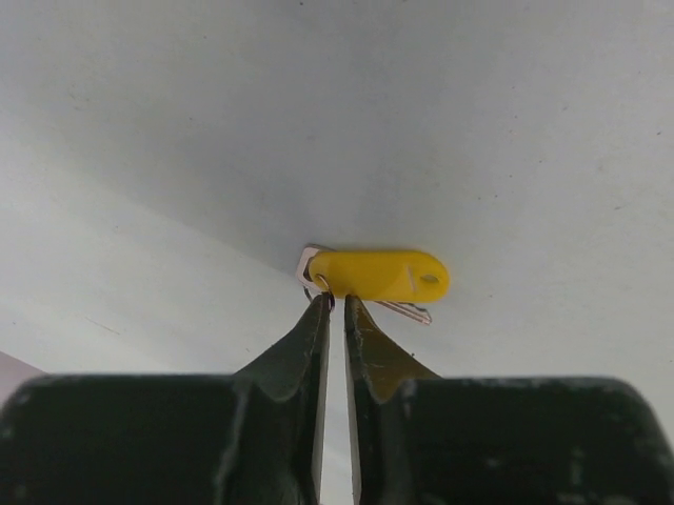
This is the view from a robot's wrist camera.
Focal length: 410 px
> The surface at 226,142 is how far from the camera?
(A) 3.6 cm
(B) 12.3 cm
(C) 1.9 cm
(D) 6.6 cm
B
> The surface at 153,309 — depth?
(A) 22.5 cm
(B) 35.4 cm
A
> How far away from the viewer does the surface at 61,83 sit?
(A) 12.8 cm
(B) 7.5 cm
A
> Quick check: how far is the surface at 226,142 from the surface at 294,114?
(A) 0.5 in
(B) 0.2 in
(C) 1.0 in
C
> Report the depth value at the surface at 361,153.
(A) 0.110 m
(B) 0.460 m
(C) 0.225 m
A
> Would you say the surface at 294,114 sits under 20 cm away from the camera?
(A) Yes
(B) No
A
